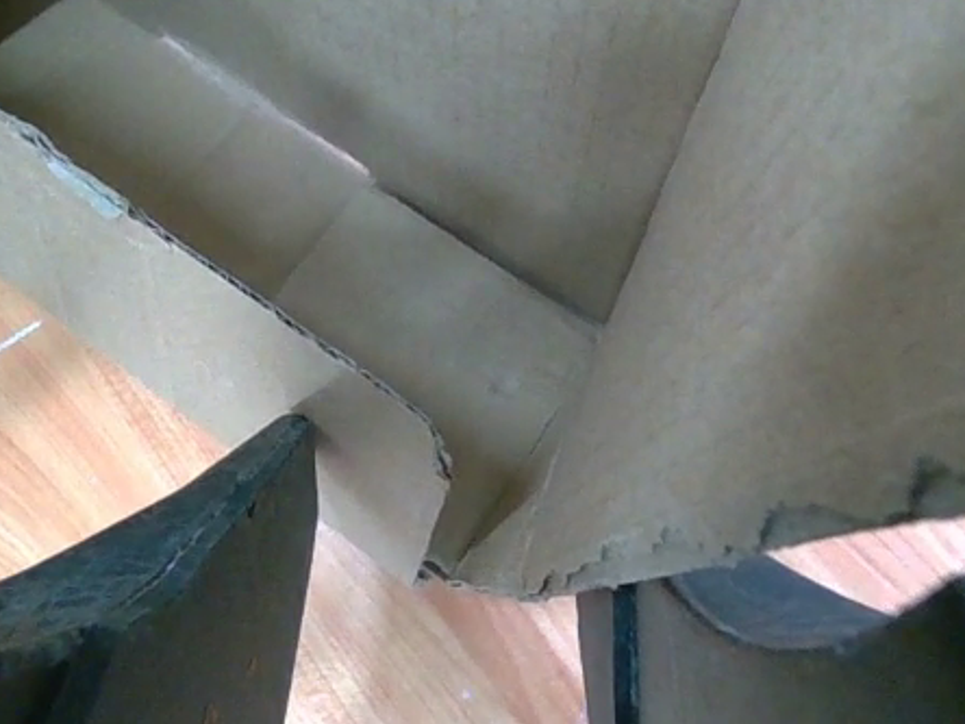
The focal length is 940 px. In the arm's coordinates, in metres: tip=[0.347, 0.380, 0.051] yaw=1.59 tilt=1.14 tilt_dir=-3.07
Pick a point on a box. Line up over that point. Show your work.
Box: at (340, 48)
Going straight down, the gripper lands at: (438, 440)
Gap right in the picture ~ -0.019 m
Gap up in the picture ~ 0.073 m
Picture right, in the arm's axes = (cos(yaw), sin(yaw)) = (cos(1.59), sin(1.59)) = (-0.019, 1.000)
Picture up, in the arm's axes = (-sin(yaw), cos(yaw)) = (-1.000, -0.019)
Move = gap right * picture right + gap up * picture up = -0.019 * (-0.019, 1.000) + 0.073 * (-1.000, -0.019) = (-0.073, -0.020) m
New position = tip + move = (0.347, 0.380) + (-0.073, -0.020) = (0.274, 0.360) m
Length of the move = sqrt((-0.073)**2 + (-0.020)**2) = 0.076 m
Lined up already (within 0.02 m)? 0.076 >= 0.02, so no
